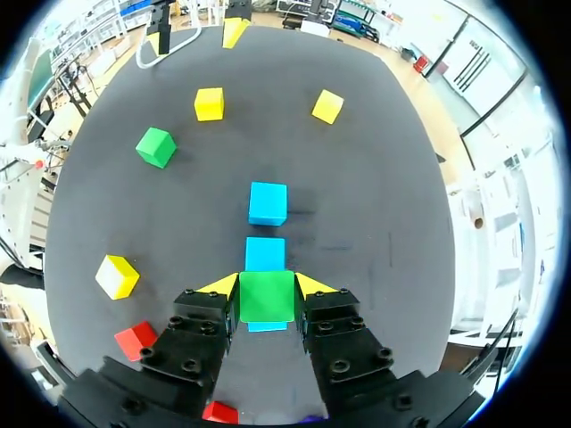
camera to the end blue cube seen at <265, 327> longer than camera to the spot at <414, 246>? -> no
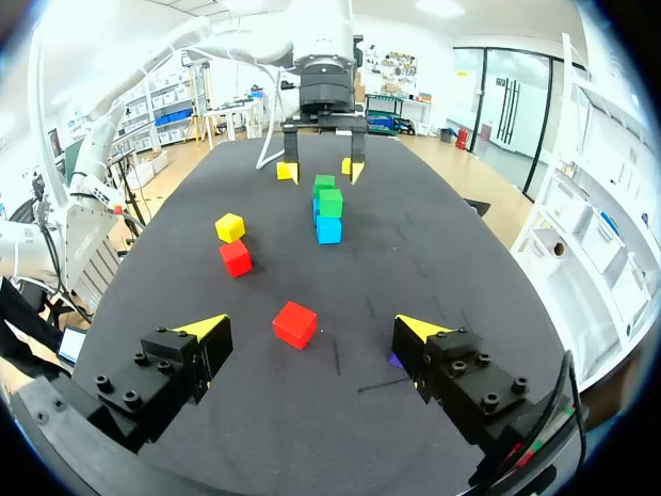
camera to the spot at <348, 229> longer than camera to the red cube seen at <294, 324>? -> yes
